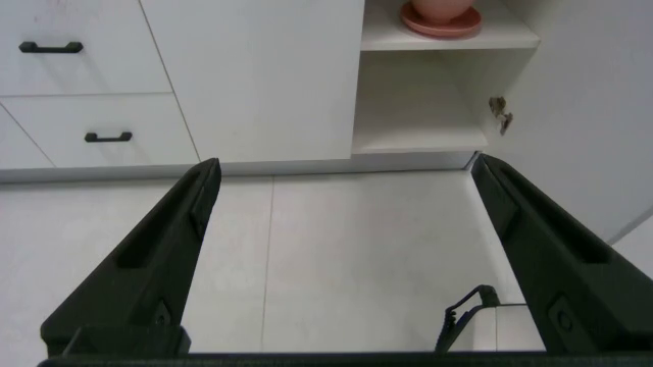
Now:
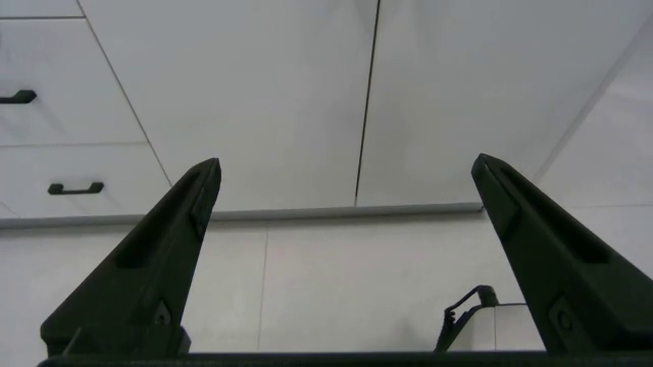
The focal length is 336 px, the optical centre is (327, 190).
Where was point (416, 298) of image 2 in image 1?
[404, 238]
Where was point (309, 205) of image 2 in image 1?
[310, 157]
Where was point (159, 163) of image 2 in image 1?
[181, 113]
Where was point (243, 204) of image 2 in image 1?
[252, 155]
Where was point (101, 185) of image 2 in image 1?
[130, 134]
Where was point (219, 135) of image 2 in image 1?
[234, 85]
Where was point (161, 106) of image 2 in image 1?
[186, 58]
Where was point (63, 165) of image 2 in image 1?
[99, 114]
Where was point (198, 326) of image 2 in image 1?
[212, 259]
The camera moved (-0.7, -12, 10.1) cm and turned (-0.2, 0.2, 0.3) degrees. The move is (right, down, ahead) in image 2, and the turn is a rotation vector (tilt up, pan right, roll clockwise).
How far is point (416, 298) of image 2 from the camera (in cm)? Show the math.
In image 1: (404, 238)
Lens distortion: small
Without the rotation = (404, 238) rotated by (0.2, -0.2, -0.3) degrees = (403, 236)
Disparity in y = 236 − 298 = -62 px
Pixels from centre = 236 − 190 = 46 px
Depth = (focal length × move down − pixels from centre × move ahead) / disparity = (336 × (-12) − 46 × 10.1) / (-62) = (-4032 − 464.6) / (-62) = -4496.6 / (-62) = 72.5 cm
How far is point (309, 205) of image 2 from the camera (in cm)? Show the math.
In image 1: (310, 157)
Lens distortion: small
Without the rotation = (310, 157) rotated by (0.2, -0.2, -0.3) degrees = (309, 156)
Disparity in y = 156 − 205 = -49 px
Pixels from centre = 156 − 190 = -34 px
Depth = (focal length × move down − pixels from centre × move ahead) / disparity = (336 × (-12) − (-34) × 10.1) / (-49) = (-4032 − (-343.4)) / (-49) = -3688.6 / (-49) = 75.3 cm
